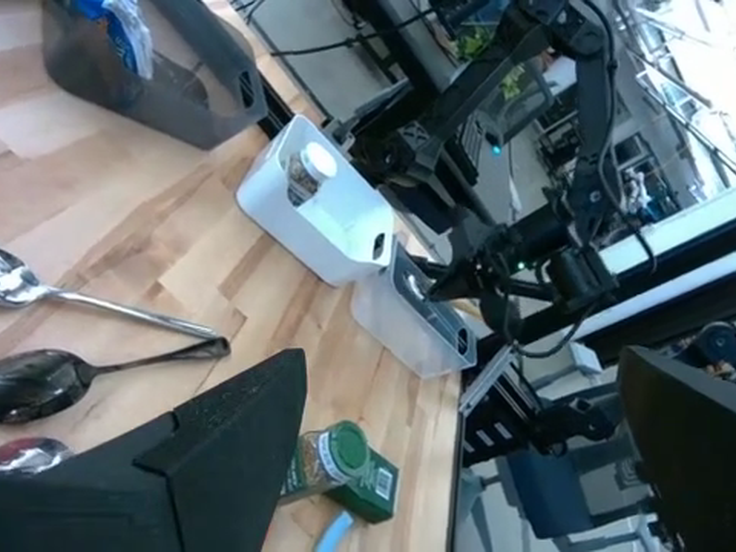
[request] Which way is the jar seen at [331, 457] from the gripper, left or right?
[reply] From what I can see, left.
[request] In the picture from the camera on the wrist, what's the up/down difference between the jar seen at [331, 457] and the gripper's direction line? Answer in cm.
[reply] 19.8 cm down in the wrist view.
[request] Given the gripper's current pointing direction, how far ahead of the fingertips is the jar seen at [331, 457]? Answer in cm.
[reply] 20.9 cm forward.
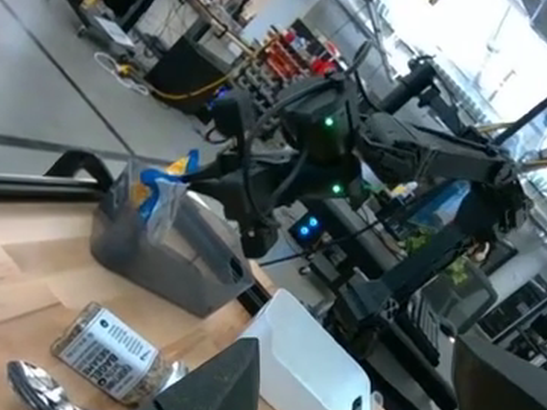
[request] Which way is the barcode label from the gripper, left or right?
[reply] From what I can see, left.
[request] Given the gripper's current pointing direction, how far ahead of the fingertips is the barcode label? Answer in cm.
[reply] 26.9 cm forward.
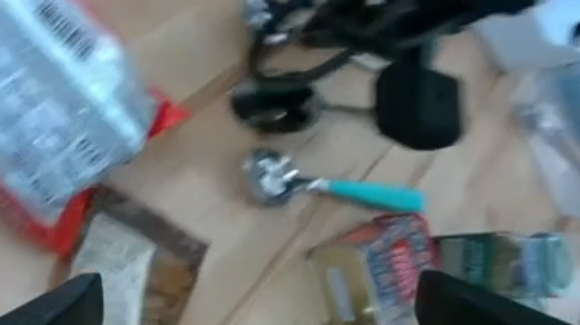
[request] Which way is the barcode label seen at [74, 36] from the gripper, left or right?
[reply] From what I can see, left.
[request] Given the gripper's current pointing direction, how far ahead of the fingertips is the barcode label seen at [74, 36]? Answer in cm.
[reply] 14.6 cm forward.
